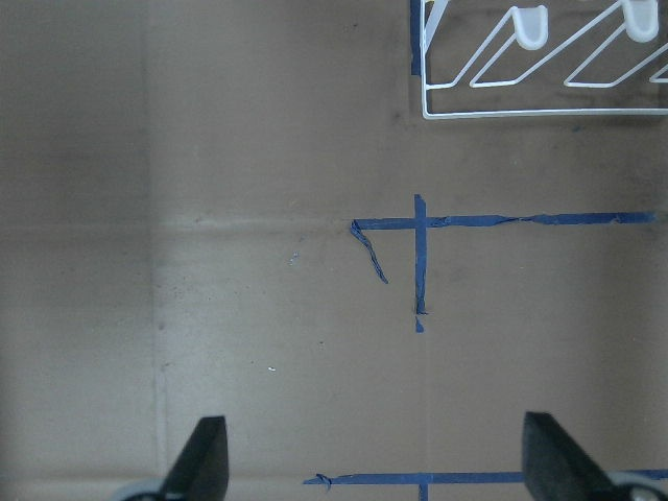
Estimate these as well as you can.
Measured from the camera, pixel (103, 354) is 18.1in away.
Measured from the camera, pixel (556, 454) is 4.8in away.
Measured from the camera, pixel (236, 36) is 17.6in away.
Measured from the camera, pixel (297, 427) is 18.0in away.
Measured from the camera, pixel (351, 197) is 17.7in away.
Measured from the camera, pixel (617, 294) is 17.6in away.
